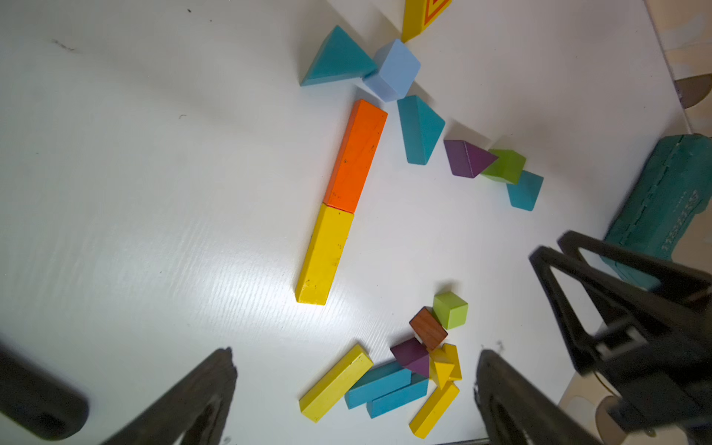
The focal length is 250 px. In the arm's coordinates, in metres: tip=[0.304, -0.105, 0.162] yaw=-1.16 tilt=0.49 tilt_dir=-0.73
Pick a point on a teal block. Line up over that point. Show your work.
Teal block: pixel (421, 122)
Spot straight below the gripper: (284, 239)
Gap right in the image ≈ 0.120 m
Gap up in the image ≈ 0.094 m
Image right, in the arm's axes = (cos(yaw), sin(yaw)) = (cos(-1.16), sin(-1.16)) = (0.399, -0.917)
Image up, in the arm's axes = (-sin(yaw), cos(yaw)) = (0.917, 0.399)
Move = gap right × image right + gap up × image up = 0.120 × (0.399, -0.917) + 0.094 × (0.917, 0.399) = (0.134, -0.073) m
Target = tip + move = (0.304, -0.105) + (0.134, -0.073) = (0.438, -0.178) m
Distance to move = √(0.134² + (-0.073)²) = 0.153 m
Already lined up (within 0.02 m)? 0.153 ≥ 0.02, so no
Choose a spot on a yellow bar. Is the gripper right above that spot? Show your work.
Yellow bar: pixel (352, 366)
Spot straight below the gripper: (284, 239)
Gap right in the image ≈ 0.062 m
Gap up in the image ≈ -0.149 m
Image right, in the arm's axes = (cos(yaw), sin(yaw)) = (cos(-1.16), sin(-1.16)) = (0.399, -0.917)
Image up, in the arm's axes = (-sin(yaw), cos(yaw)) = (0.917, 0.399)
Move = gap right × image right + gap up × image up = 0.062 × (0.399, -0.917) + (-0.149) × (0.917, 0.399) = (-0.112, -0.116) m
Target = tip + move = (0.304, -0.105) + (-0.112, -0.116) = (0.192, -0.221) m
Distance to move = √((-0.112)² + (-0.116)²) = 0.161 m
Lined up (within 0.02 m)? 0.161 ≥ 0.02, so no
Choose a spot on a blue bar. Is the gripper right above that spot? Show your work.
Blue bar: pixel (414, 391)
Spot straight below the gripper: (284, 239)
Gap right in the image ≈ 0.151 m
Gap up in the image ≈ -0.224 m
Image right, in the arm's axes = (cos(yaw), sin(yaw)) = (cos(-1.16), sin(-1.16)) = (0.399, -0.917)
Image up, in the arm's axes = (-sin(yaw), cos(yaw)) = (0.917, 0.399)
Move = gap right × image right + gap up × image up = 0.151 × (0.399, -0.917) + (-0.224) × (0.917, 0.399) = (-0.145, -0.228) m
Target = tip + move = (0.304, -0.105) + (-0.145, -0.228) = (0.159, -0.333) m
Distance to move = √((-0.145)² + (-0.228)²) = 0.270 m
Lined up (within 0.02 m)? 0.270 ≥ 0.02, so no
